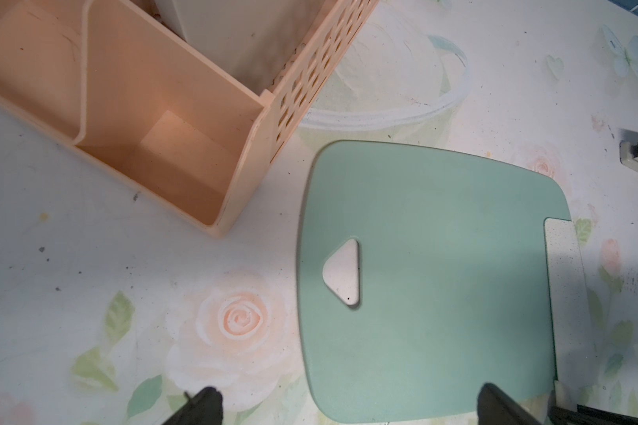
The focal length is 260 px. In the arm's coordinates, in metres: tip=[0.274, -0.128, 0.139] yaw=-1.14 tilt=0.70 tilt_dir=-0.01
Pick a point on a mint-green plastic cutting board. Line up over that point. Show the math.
Mint-green plastic cutting board: pixel (447, 326)
Where the gripper would land: (296, 322)
Offset right in the image ≈ 0.147 m
Offset up in the image ≈ -0.011 m
Image right, in the arm's axes = (cos(yaw), sin(yaw)) = (cos(-1.14), sin(-1.14)) = (0.418, -0.909)
Image up, in the arm's axes = (-sin(yaw), cos(yaw)) = (0.909, 0.418)
Move = offset right · image right + offset up · image up = 0.147 · (0.418, -0.909) + (-0.011) · (0.909, 0.418) = (0.051, -0.138) m
New position = tip + move = (0.274, -0.128) + (0.051, -0.138) = (0.325, -0.266) m
Length of the move = √(0.051² + (-0.138)²) = 0.147 m
Lined up before moving (within 0.02 m)? 0.147 ≥ 0.02, so no
